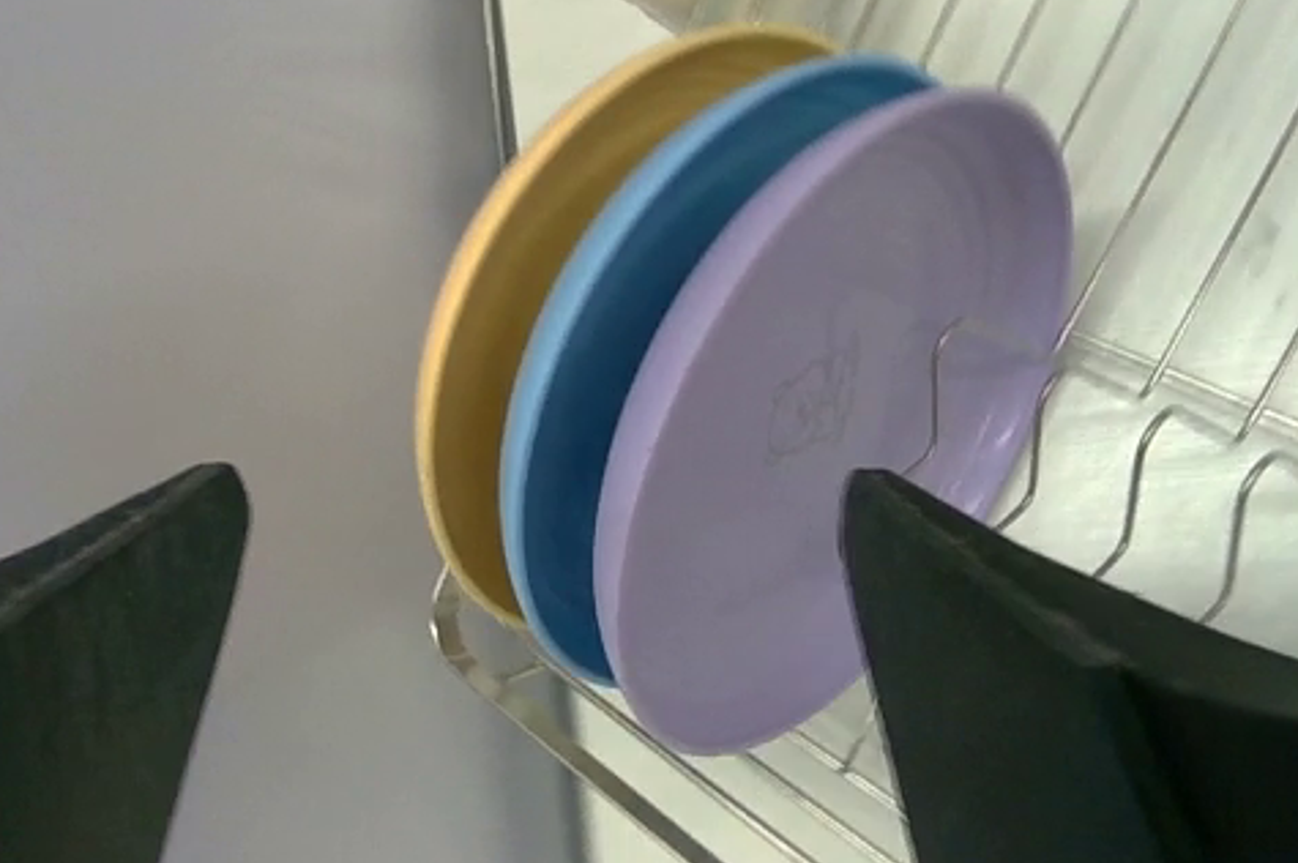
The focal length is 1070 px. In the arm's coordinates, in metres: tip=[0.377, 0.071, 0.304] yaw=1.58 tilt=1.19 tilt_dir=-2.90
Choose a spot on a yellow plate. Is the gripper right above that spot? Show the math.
Yellow plate: at (523, 233)
Where the gripper would land: (942, 581)
Error right in the image: about -0.054 m
Error up in the image: about 0.075 m
Image right, in the arm's axes = (cos(yaw), sin(yaw)) = (cos(1.58), sin(1.58)) = (-0.009, 1.000)
Image up, in the arm's axes = (-sin(yaw), cos(yaw)) = (-1.000, -0.009)
Move = error right * image right + error up * image up = -0.054 * (-0.009, 1.000) + 0.075 * (-1.000, -0.009) = (-0.075, -0.055) m
Target = tip + move = (0.377, 0.071) + (-0.075, -0.055) = (0.302, 0.016) m
Distance to move = sqrt((-0.075)^2 + (-0.055)^2) = 0.093 m
Lined up (within 0.02 m)? 0.093 >= 0.02, so no
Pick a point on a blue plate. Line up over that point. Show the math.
Blue plate: at (638, 252)
Where the gripper would land: (942, 581)
Error right in the image: about -0.023 m
Error up in the image: about 0.064 m
Image right, in the arm's axes = (cos(yaw), sin(yaw)) = (cos(1.58), sin(1.58)) = (-0.009, 1.000)
Image up, in the arm's axes = (-sin(yaw), cos(yaw)) = (-1.000, -0.009)
Move = error right * image right + error up * image up = -0.023 * (-0.009, 1.000) + 0.064 * (-1.000, -0.009) = (-0.064, -0.024) m
Target = tip + move = (0.377, 0.071) + (-0.064, -0.024) = (0.313, 0.047) m
Distance to move = sqrt((-0.064)^2 + (-0.024)^2) = 0.068 m
Lined up already (within 0.02 m)? 0.068 >= 0.02, so no
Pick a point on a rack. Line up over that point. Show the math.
Rack: at (1244, 457)
Where the gripper would land: (942, 581)
Error right in the image: about 0.099 m
Error up in the image: about 0.037 m
Image right, in the arm's axes = (cos(yaw), sin(yaw)) = (cos(1.58), sin(1.58)) = (-0.009, 1.000)
Image up, in the arm's axes = (-sin(yaw), cos(yaw)) = (-1.000, -0.009)
Move = error right * image right + error up * image up = 0.099 * (-0.009, 1.000) + 0.037 * (-1.000, -0.009) = (-0.038, 0.099) m
Target = tip + move = (0.377, 0.071) + (-0.038, 0.099) = (0.339, 0.170) m
Distance to move = sqrt((-0.038)^2 + 0.099^2) = 0.106 m
Lined up already (within 0.02 m)? 0.106 >= 0.02, so no
